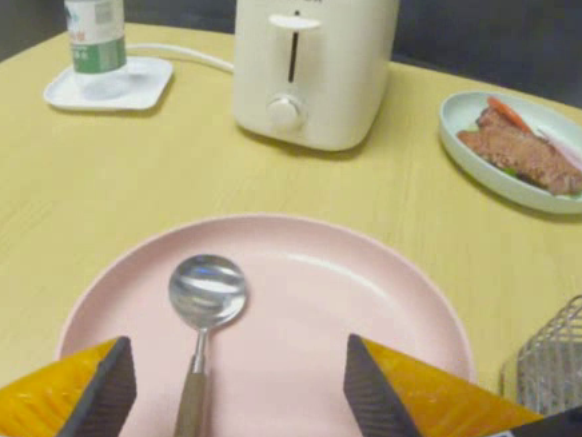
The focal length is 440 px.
What's the depth of the spot at (470,282) in this frame in cm? A rough figure will do. Answer: The camera is 28 cm from the spot at (470,282).
Can you tell how far the spot at (14,356) is from the camera in cm? A rough figure will do. Answer: About 20 cm from the camera.
Is the spot at (203,239) at less than 20 cm from the camera? Yes or no? Answer: No.
distance from camera to the spot at (371,67) in cm? A rough figure will do. Answer: Somewhere near 34 cm.
At what distance from the camera does the spot at (369,14) appear in cm? A rough figure will do. Answer: 29 cm or so.
